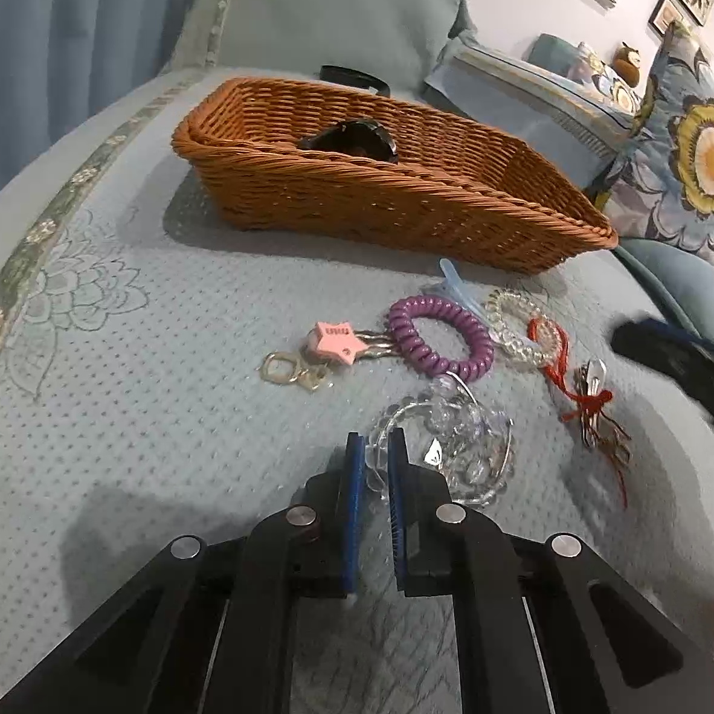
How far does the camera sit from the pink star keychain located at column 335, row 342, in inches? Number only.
5.9
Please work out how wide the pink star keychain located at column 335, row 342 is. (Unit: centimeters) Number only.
2.5
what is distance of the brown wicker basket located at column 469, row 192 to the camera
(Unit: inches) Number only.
6.7
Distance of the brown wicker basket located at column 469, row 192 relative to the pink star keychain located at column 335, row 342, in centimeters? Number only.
10.1
